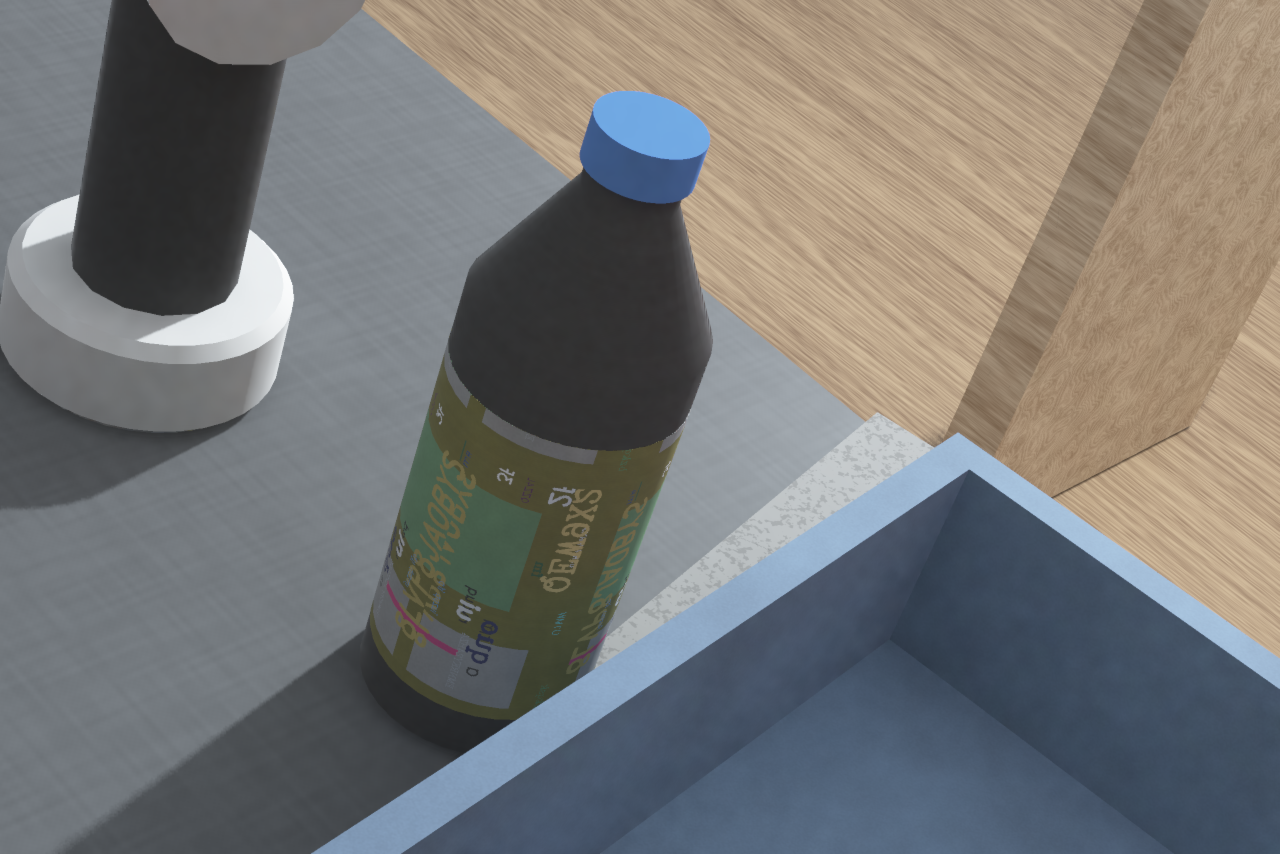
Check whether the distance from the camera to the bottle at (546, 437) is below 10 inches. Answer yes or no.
no

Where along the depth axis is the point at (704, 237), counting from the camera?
92.4 inches

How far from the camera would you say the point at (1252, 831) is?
27.7 inches

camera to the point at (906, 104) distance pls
105.5 inches

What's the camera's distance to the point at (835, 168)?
99.4 inches

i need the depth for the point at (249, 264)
30.5 inches

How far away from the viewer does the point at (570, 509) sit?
24.6 inches

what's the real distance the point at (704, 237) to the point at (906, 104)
17.4 inches

